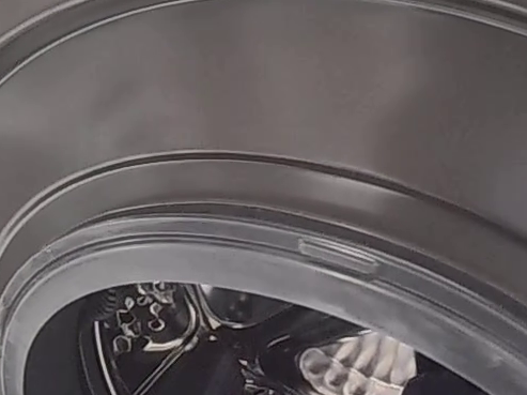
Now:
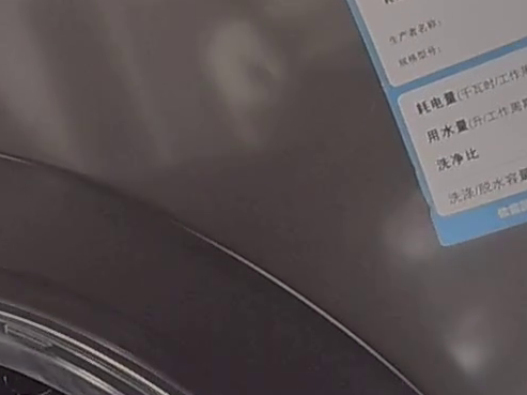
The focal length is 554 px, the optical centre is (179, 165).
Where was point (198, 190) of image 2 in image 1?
out of view
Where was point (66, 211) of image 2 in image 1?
[450, 58]
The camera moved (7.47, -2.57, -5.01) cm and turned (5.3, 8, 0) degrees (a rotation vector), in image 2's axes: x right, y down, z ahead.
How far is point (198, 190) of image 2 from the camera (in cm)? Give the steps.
Same point in image 1: out of view, so can't triangulate
Depth by eye: about 14.0 cm
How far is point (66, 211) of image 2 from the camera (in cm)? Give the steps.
Same point in image 1: (450, 58)
Lens distortion: too large to triangulate
Depth by eye: about 16.5 cm
